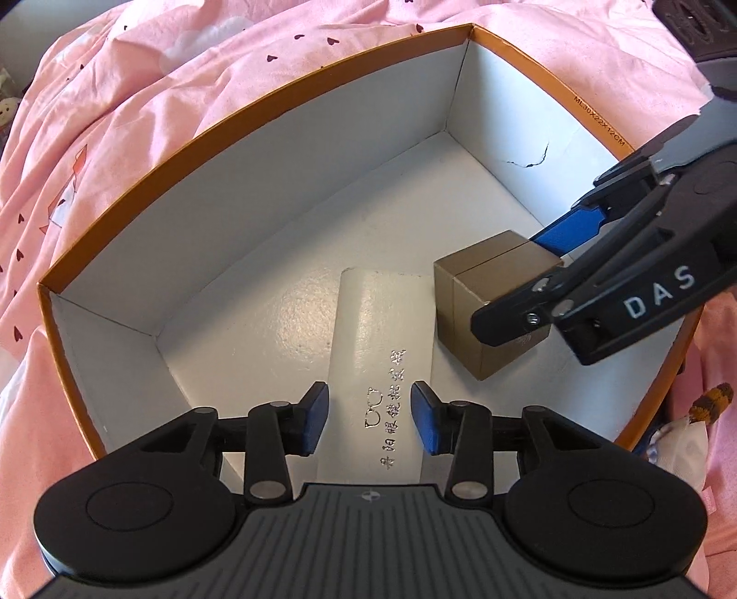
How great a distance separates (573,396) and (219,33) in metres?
0.528

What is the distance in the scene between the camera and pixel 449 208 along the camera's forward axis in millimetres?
237

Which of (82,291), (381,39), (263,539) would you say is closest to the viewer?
(263,539)

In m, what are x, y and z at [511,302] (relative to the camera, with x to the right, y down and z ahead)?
(0.051, -0.002, 0.116)

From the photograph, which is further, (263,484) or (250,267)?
(250,267)

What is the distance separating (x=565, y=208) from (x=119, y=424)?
0.285 metres

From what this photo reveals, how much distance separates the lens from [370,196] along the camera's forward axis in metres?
0.237

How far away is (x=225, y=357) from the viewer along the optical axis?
0.202 meters

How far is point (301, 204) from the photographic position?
222 mm

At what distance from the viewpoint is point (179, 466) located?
0.060m

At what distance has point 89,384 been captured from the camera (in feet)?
0.340

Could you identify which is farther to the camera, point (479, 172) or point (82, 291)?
point (479, 172)

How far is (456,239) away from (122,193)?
0.878ft

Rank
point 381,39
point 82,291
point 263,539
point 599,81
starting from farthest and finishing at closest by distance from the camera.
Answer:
1. point 381,39
2. point 599,81
3. point 82,291
4. point 263,539

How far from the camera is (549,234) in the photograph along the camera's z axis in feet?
0.553

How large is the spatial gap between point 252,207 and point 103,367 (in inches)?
4.79

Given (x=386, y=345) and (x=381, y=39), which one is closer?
(x=386, y=345)

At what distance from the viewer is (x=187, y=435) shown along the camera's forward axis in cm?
8.0

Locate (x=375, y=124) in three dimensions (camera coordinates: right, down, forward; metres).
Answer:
(0.003, -0.119, 0.200)

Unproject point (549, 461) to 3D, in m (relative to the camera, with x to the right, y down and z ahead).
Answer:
(0.040, 0.034, 0.063)

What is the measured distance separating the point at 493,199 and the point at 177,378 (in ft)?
0.848

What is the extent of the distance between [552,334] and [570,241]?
0.079 metres

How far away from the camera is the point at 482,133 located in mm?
223
